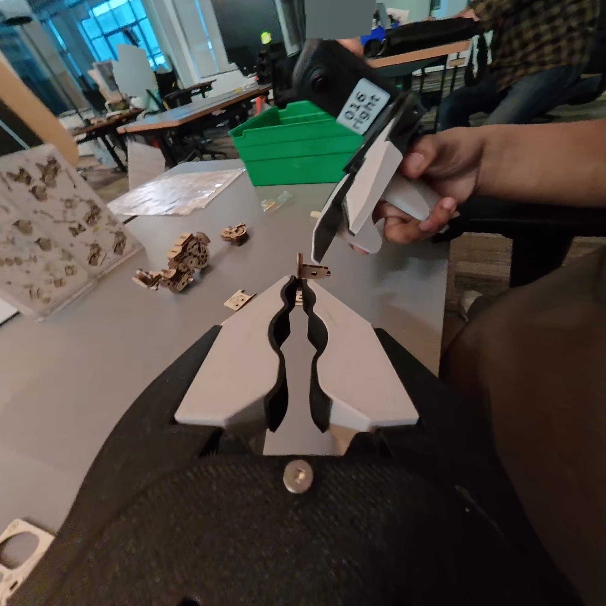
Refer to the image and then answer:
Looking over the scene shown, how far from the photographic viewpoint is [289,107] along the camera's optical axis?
22.84 inches

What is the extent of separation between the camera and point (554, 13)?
3.838 feet

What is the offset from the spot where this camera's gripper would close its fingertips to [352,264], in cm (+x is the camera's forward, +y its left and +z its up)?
(14.7, -5.9, 3.1)

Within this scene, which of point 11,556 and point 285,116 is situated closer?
point 11,556

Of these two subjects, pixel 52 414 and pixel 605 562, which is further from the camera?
pixel 52 414

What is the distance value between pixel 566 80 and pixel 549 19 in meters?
0.294

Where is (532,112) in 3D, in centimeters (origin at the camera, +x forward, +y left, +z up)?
(141.6, -127.9, 105.9)

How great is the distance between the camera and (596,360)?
0.463ft

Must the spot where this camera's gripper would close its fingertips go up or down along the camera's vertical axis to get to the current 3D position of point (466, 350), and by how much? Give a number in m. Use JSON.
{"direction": "down", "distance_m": 0.053}

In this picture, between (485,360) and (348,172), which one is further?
(348,172)

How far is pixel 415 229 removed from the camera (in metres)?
0.224

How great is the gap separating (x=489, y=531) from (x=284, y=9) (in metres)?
1.420

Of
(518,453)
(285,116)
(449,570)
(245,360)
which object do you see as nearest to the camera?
(449,570)

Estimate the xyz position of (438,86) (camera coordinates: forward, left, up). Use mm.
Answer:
(2448, -1302, 2089)

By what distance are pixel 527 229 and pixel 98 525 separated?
15.63 inches

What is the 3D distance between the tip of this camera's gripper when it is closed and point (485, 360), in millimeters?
151

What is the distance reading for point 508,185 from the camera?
0.811 ft

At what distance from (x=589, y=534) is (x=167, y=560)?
0.522 feet

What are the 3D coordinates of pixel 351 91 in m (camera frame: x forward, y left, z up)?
(0.217, -0.041, 0.181)

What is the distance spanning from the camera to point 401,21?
1.833 m

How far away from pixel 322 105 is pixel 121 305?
12.58 inches

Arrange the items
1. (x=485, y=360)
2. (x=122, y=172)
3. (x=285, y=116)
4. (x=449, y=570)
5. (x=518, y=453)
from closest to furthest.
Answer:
(x=449, y=570), (x=518, y=453), (x=485, y=360), (x=285, y=116), (x=122, y=172)

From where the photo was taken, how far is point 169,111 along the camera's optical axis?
94.09 inches

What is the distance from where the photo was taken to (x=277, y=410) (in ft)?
0.233

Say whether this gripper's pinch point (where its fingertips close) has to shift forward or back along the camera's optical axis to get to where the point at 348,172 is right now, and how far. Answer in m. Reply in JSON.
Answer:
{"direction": "forward", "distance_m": 0.084}

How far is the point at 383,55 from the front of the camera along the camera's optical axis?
1235 mm
